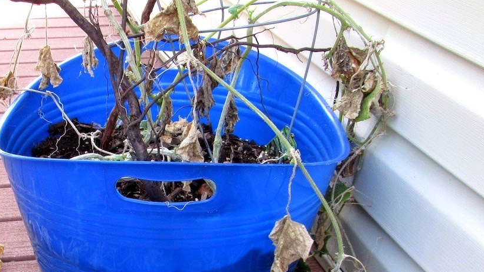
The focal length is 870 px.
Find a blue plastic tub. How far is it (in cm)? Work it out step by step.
Location: (163, 247)
Edges: (35, 252), (326, 186)
Size in pixels = sqrt((326 - 35)^2 + (252 - 186)^2) = 298 px
Real size: about 32.3 cm
Depth = focal length * real size / size in pixels = 870 * 32.3 / 298 = 94.3 cm
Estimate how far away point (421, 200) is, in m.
0.995
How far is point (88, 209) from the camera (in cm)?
89.2
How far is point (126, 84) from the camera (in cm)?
96.8
